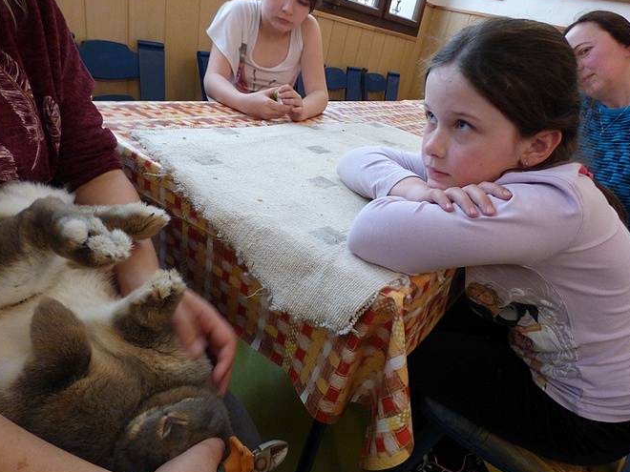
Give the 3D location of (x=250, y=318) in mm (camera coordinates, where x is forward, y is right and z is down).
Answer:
(696, -112, 145)

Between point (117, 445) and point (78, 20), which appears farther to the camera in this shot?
point (78, 20)

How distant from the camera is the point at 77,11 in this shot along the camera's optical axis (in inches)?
71.7

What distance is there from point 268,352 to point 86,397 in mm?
282

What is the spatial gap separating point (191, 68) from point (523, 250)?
89.6 inches

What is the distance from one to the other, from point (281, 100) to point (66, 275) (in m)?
0.78

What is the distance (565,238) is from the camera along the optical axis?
1.90 ft

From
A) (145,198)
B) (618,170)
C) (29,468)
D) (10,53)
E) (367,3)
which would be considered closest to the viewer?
(29,468)

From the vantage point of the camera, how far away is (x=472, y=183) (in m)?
0.69

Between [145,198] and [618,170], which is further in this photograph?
[618,170]

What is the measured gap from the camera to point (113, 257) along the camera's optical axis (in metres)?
0.51

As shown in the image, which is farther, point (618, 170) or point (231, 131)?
point (618, 170)

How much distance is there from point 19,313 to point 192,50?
2126 millimetres

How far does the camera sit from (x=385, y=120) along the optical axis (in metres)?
1.45

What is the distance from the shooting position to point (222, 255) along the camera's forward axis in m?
0.68

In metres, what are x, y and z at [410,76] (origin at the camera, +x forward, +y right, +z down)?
(4.23, 1.02, -1.69)

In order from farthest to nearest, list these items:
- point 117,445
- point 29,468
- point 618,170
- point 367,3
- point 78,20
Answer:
point 367,3, point 78,20, point 618,170, point 117,445, point 29,468

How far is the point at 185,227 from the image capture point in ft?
2.38

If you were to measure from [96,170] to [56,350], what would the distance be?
1.15 ft

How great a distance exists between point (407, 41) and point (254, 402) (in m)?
3.78

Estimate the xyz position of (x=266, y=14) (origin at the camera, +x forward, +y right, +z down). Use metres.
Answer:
(1.53, -0.18, -0.84)

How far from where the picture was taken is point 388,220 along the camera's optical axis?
571 millimetres

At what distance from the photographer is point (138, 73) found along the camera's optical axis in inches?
80.5
